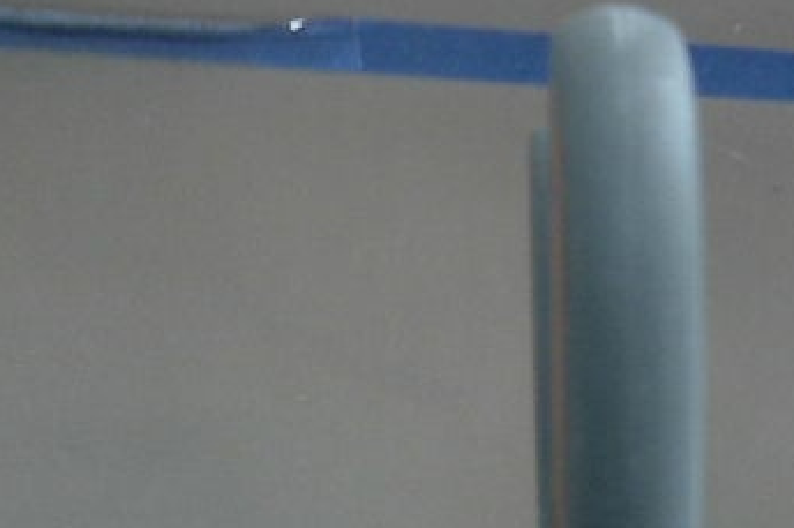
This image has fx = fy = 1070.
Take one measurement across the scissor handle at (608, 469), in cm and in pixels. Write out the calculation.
True size ≈ 1.6 cm
Edge pixels: (541, 471), (703, 468)
Size in the image = sqrt((703 - 541)^2 + (471 - 468)^2) = 162 px
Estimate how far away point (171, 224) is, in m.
0.209
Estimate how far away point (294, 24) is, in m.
0.204
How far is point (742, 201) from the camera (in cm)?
22.4
